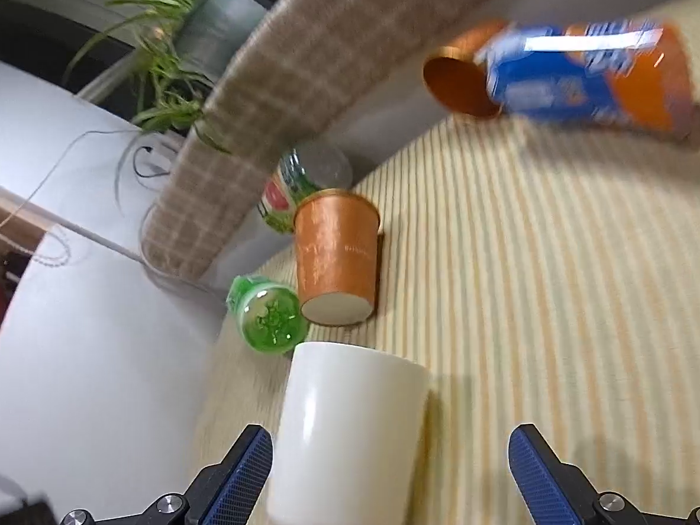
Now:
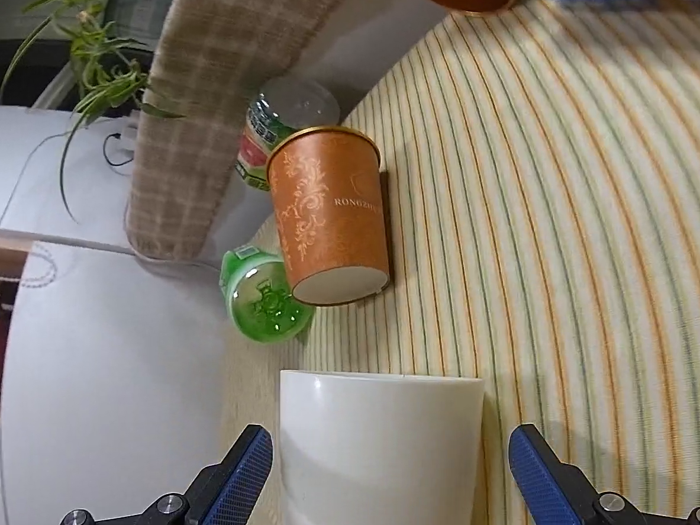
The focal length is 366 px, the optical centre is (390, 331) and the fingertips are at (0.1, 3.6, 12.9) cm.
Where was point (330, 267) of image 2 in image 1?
[335, 291]
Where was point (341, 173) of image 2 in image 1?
[351, 228]
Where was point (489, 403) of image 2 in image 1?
[433, 397]
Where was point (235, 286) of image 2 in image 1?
[247, 302]
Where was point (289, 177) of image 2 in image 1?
[314, 223]
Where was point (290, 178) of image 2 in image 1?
[314, 223]
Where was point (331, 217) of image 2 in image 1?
[340, 257]
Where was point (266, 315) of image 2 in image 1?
[268, 329]
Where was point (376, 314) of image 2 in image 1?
[358, 337]
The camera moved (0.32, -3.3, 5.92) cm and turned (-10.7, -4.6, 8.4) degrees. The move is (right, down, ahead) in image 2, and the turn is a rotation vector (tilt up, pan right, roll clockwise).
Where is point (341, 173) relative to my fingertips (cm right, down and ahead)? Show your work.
Match in image 1: (351, 228)
Lens distortion: small
Without the rotation = (351, 228) rotated by (10.7, 4.6, -8.4) degrees = (358, 156)
Shift in x = 358 - 341 = 17 px
Pixels from centre = 358 - 390 = -32 px
Depth = (focal length × move right - pixels from centre × move ahead) / shift = (366 × 0.32 - (-32) × 5.92) / 17 = (117.12 - (-189.44)) / 17 = 306.56 / 17 = 18.0 cm
Right of the camera ≈ -2.6 cm
Down from the camera ≈ -8.4 cm
Offset = (right, down, depth) - fingertips = (-2.6, -8.4, 18.0) - (0.1, 3.6, 12.9) = (-2.7, -12.0, 5.1) cm
If I closed now, would that point be between the fingertips? no
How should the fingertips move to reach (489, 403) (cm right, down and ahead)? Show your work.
Match in image 1: (433, 397)
Lens distortion: small
Without the rotation = (433, 397) rotated by (10.7, 4.6, -8.4) degrees = (467, 319)
Shift in y = 319 - 403 = -84 px
Pixels from centre = 319 - 331 = -12 px
Depth = (focal length × move down - pixels from centre × move ahead) / shift = (366 × (-3.3) - (-12) × 5.92) / (-84) = (-1207.8 - (-71.04)) / (-84) = -1136.76 / (-84) = 13.5 cm
Right of the camera ≈ 3.8 cm
Down from the camera ≈ 2.8 cm
Offset = (right, down, depth) - fingertips = (3.8, 2.8, 13.5) - (0.1, 3.6, 12.9) = (3.7, -0.8, 0.6) cm
If I closed now, would that point be between the fingertips? maybe
